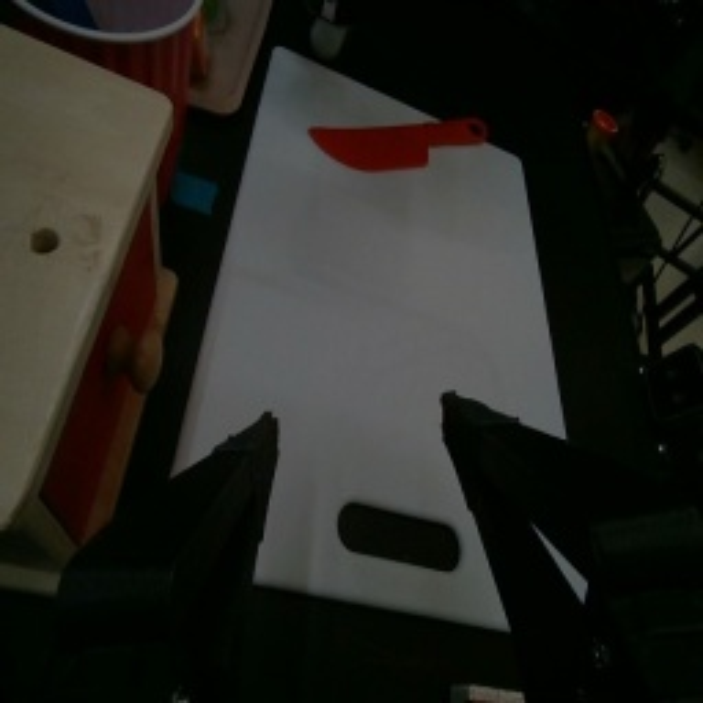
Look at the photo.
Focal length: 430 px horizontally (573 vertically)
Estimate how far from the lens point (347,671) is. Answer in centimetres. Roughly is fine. 23 centimetres
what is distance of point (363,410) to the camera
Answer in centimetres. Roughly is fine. 30 centimetres
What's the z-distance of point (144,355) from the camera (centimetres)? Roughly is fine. 20 centimetres
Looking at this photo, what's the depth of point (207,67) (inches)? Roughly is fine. 15 inches
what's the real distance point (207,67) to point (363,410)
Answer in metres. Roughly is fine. 0.26 metres
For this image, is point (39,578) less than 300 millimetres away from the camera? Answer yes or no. Yes
